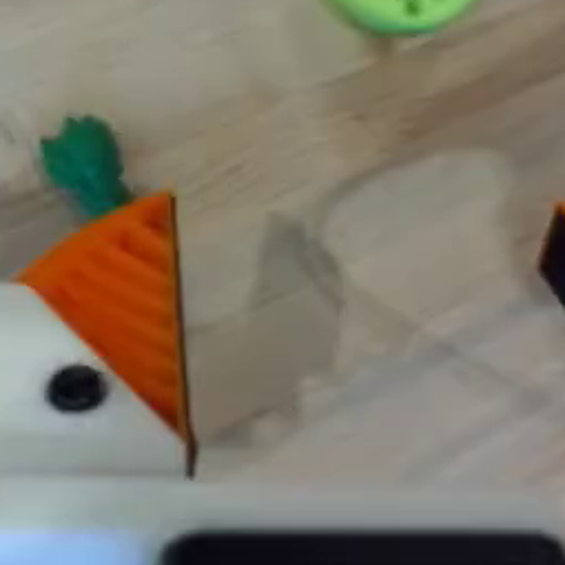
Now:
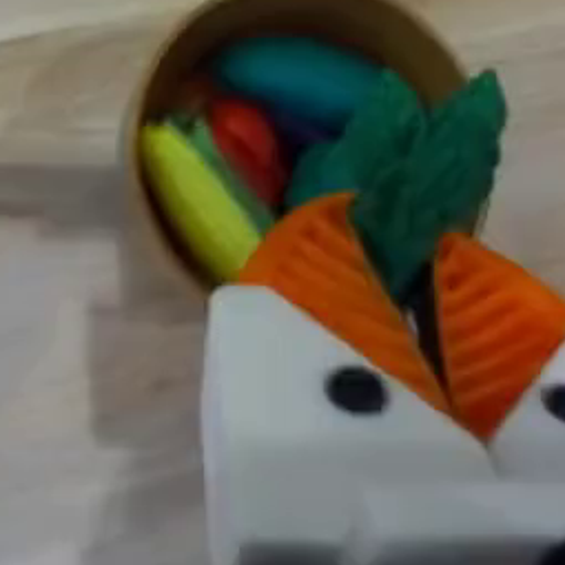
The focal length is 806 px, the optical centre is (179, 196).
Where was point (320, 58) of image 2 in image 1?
out of view
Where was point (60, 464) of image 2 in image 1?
out of view
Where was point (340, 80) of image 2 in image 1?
out of view
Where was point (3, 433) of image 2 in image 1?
out of view
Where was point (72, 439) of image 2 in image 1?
out of view
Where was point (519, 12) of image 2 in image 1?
out of view
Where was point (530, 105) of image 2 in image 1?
out of view
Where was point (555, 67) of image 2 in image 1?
out of view
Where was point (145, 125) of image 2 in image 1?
out of view
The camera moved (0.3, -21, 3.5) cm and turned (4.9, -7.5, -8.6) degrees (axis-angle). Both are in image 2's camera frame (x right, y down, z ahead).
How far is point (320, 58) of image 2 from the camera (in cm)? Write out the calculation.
In image 1: out of view, so can't triangulate
Depth by eye ≈ 32.5 cm
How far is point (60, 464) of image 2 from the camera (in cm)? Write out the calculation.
In image 1: out of view, so can't triangulate
Depth by eye ≈ 36.1 cm
